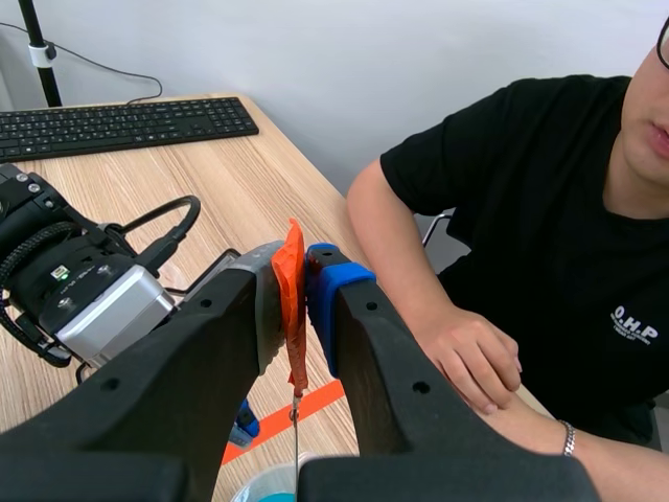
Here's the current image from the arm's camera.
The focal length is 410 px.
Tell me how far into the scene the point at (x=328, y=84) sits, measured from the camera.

Around 32.9 in.

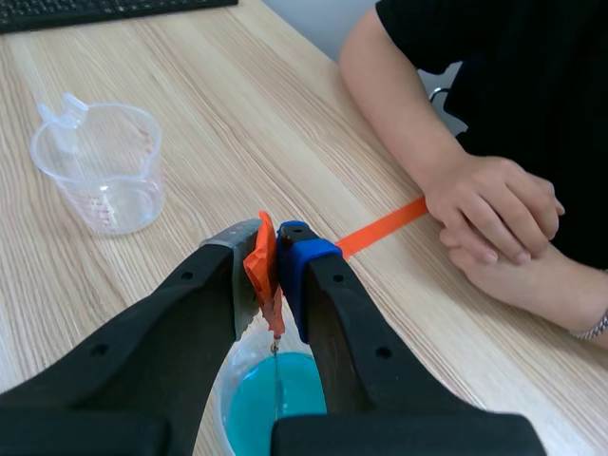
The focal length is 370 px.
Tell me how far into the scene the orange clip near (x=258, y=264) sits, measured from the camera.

Around 4.2 in.

